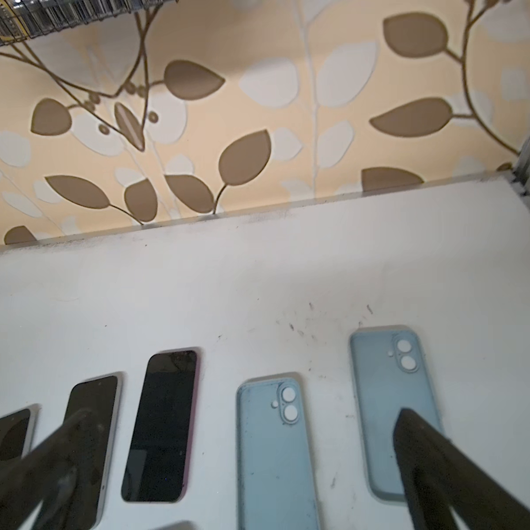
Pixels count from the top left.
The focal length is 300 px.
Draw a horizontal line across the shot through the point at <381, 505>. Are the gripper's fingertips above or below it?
above
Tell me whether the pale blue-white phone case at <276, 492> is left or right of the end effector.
right
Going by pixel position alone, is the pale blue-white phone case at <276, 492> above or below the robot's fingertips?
below
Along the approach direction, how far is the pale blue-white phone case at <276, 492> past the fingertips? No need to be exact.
9 cm
